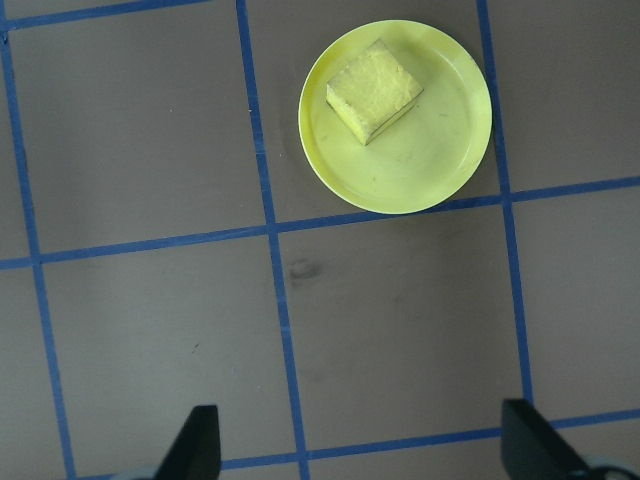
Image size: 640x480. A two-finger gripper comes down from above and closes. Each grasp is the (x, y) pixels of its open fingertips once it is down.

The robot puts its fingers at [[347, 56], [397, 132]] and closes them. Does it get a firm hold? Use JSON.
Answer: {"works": true}

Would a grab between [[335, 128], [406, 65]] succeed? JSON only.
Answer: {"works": true}

